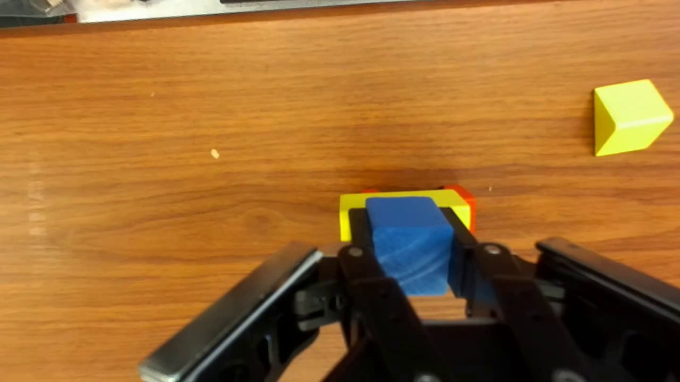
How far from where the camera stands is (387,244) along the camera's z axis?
0.151 meters

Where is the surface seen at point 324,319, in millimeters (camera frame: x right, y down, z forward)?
(-5, 41, 123)

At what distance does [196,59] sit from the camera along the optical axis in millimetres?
224

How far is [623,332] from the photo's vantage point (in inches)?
4.18

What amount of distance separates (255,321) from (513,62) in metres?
0.198

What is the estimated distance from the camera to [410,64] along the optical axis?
8.68 inches

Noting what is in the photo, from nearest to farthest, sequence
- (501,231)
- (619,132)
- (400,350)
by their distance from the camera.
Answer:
(400,350), (619,132), (501,231)

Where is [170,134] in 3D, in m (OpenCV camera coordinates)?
(-0.102, -0.035, 0.235)

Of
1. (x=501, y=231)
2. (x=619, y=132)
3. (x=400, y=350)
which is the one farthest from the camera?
(x=501, y=231)

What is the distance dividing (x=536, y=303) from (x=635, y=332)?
3.5cm

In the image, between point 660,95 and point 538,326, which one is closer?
point 538,326

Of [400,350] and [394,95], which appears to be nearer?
[400,350]

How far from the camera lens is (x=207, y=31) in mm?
220

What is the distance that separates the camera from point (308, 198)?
0.242 meters

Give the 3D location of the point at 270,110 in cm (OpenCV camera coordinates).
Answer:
(-4.1, -4.8, 23.0)

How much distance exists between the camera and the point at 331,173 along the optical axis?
0.238 metres

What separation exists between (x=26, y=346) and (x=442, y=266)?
300 mm

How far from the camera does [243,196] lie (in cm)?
24.3

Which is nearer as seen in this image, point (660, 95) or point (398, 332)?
point (398, 332)

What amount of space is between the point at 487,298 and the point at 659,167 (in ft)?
0.647

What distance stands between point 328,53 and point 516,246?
0.545 ft

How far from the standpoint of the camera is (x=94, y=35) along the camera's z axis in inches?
8.80

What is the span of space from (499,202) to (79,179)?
261 millimetres
